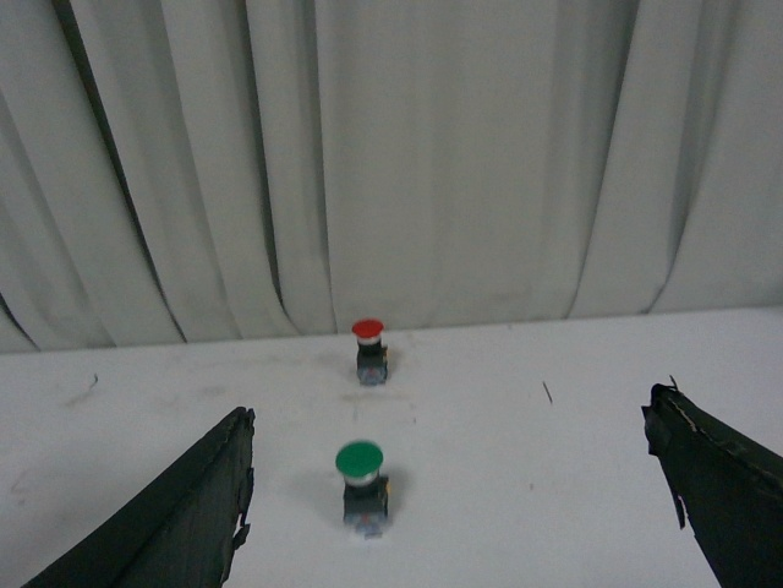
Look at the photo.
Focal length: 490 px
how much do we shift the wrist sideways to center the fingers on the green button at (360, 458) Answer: left by 1.3 in
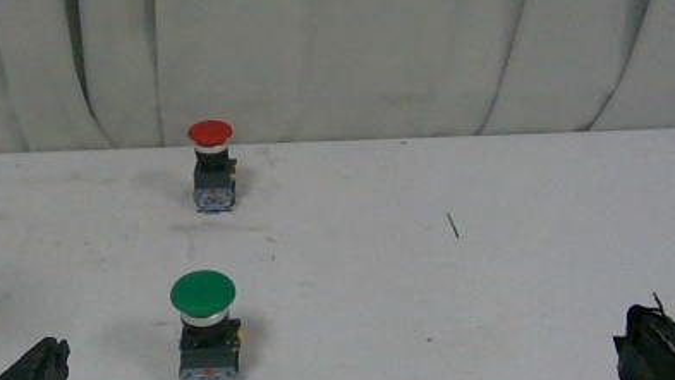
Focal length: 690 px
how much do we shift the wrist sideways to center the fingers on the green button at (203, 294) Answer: left by 1.7 in
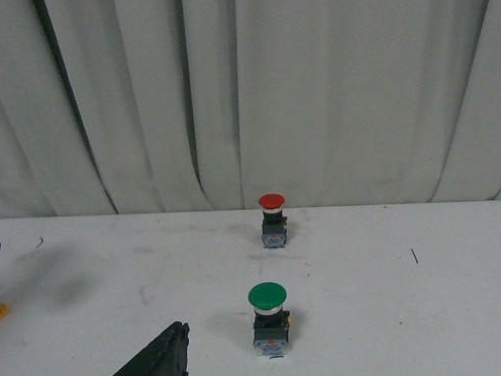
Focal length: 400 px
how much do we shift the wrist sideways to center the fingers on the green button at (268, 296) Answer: left by 1.7 in
